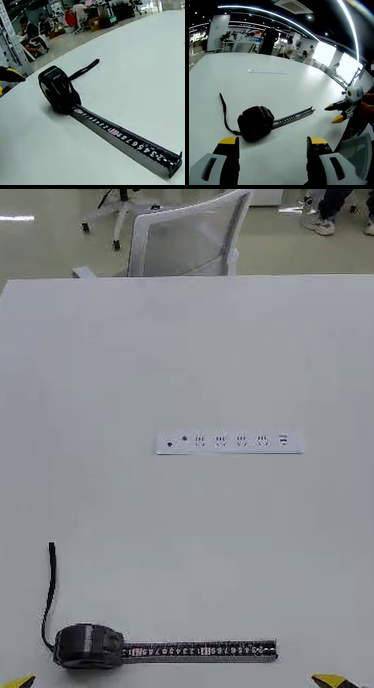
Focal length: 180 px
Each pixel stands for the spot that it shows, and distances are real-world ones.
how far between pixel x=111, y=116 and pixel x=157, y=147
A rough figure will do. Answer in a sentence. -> The segment joining pixel x=111, y=116 and pixel x=157, y=147 has a length of 11 centimetres.
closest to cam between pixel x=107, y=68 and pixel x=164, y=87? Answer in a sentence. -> Between pixel x=107, y=68 and pixel x=164, y=87, the one closer to the camera is pixel x=164, y=87.
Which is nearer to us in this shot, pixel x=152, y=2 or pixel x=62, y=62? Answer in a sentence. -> Of pixel x=152, y=2 and pixel x=62, y=62, the camera is closer to pixel x=62, y=62.
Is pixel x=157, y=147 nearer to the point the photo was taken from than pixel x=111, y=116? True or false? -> true
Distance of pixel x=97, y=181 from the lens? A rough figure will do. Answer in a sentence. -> In this image, the depth of pixel x=97, y=181 is roughly 20 centimetres.
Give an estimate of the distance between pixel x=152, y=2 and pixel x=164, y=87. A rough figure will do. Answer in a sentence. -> In the real scene, pixel x=152, y=2 and pixel x=164, y=87 are separated by 616 centimetres, point to point.
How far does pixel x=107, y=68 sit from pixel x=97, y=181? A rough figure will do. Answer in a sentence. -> The real-world distance between pixel x=97, y=181 and pixel x=107, y=68 is approximately 32 centimetres.
